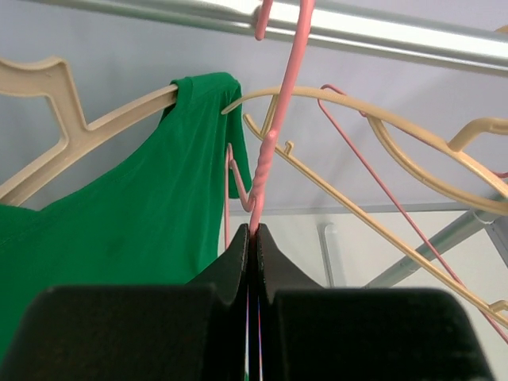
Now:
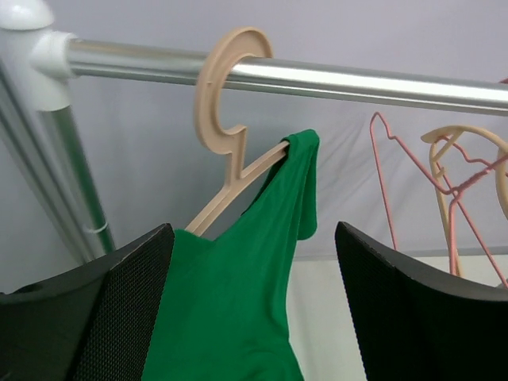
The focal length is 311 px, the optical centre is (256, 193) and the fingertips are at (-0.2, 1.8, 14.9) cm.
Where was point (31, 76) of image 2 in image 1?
out of view
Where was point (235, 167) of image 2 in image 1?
[72, 115]
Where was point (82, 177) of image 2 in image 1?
out of view
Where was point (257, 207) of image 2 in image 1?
[135, 163]
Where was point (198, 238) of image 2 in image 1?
[9, 207]
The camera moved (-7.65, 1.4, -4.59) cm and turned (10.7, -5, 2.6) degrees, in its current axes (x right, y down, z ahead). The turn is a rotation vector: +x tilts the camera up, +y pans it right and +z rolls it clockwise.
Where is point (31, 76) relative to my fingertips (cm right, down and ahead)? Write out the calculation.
Match in image 1: out of view, so can't triangulate
Estimated depth ≈ 17.6 cm
Right of the camera ≈ -12.9 cm
Down from the camera ≈ -6.7 cm
From the fingertips = (right, down, depth) - fingertips = (-12.9, -6.7, 17.6) - (-0.2, 1.8, 14.9) = (-12.7, -8.5, 2.7) cm
Between the fingers? no
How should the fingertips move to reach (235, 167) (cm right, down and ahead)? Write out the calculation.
Match in image 1: (72, 115)
Lens distortion: small
Without the rotation = (72, 115) rotated by (-10.7, 5, -2.6) degrees = (109, 184)
Shift in x = 109 - 235 = -126 px
Pixels from centre = 109 - 256 = -147 px
Depth = (focal length · move right - pixels from centre · move ahead) / shift = (311 · (-7.65) - (-147) · (-4.59)) / (-126) = (-2379.15 - 674.73) / (-126) = -3053.88 / (-126) = 24.2 cm
Right of the camera = (x - centre x) · depth / focal length = (235 - 256) · 24.2 / 311 = -1.6 cm
Down from the camera = (y - centre y) · depth / focal length = (167 - 193) · 24.2 / 311 = -2.0 cm
From the fingertips = (right, down, depth) - fingertips = (-1.6, -2.0, 24.2) - (-0.2, 1.8, 14.9) = (-1.4, -3.8, 9.3) cm
Between the fingers? no
